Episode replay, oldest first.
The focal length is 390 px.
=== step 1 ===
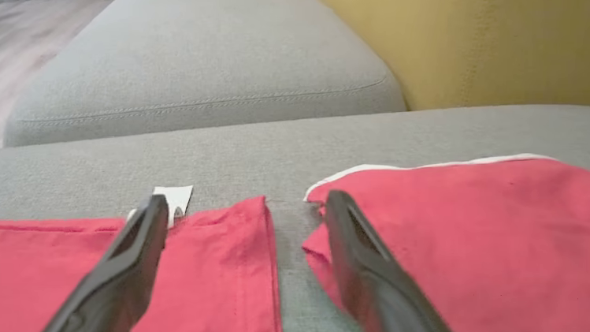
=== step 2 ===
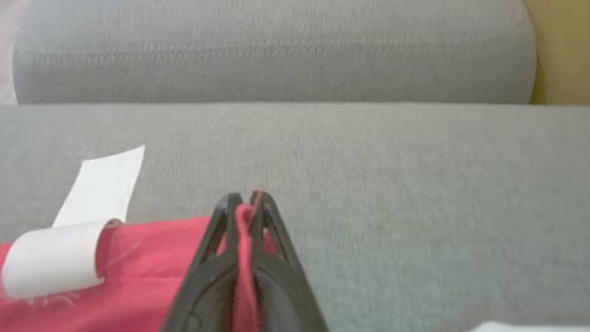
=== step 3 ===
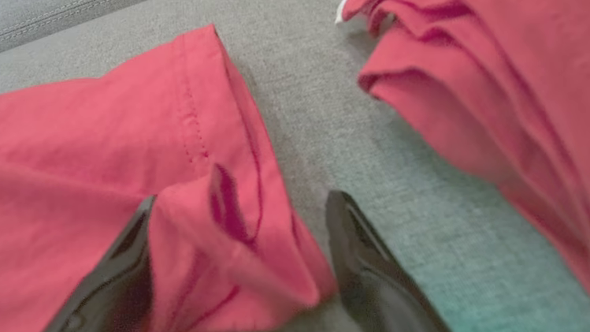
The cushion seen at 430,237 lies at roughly 9.3 centimetres from the camera.
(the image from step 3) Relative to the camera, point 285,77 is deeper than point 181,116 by 3.5 centimetres.
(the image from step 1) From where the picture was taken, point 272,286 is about 17.9 centimetres away.
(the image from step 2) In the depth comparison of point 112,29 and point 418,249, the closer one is point 418,249.
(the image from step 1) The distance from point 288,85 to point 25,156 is 31.2 centimetres.
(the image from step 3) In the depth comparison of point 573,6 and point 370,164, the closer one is point 573,6.
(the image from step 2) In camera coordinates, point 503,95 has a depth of 40.4 centimetres.
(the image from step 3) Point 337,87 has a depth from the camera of 13.2 centimetres.
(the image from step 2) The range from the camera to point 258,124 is 24.8 centimetres.
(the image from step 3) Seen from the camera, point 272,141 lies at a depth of 11.9 centimetres.
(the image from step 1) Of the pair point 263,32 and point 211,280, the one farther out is point 263,32.
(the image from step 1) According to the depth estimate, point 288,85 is 50.5 centimetres from the camera.
